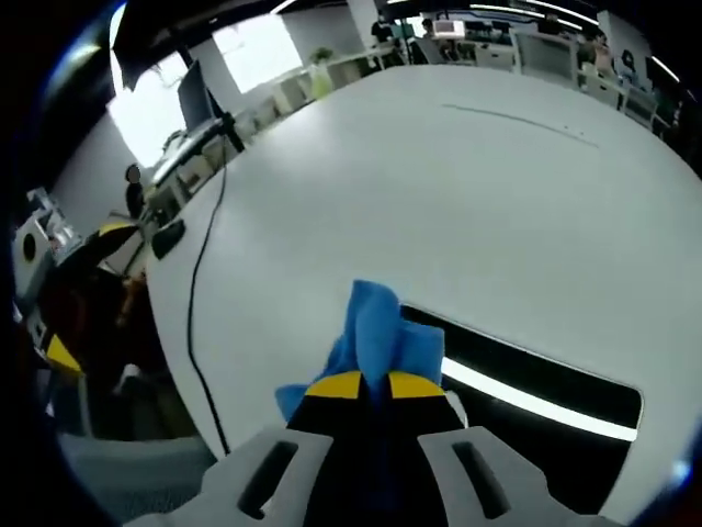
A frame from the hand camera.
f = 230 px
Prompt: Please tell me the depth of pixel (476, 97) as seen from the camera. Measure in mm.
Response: ~351 mm.

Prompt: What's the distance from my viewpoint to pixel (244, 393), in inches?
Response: ~5.7 in.

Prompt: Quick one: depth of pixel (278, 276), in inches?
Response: ~8.0 in.

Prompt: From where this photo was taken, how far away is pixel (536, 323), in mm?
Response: ~118 mm.

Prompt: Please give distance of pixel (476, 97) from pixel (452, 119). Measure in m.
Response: ~0.170 m.

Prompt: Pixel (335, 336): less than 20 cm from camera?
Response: Yes.

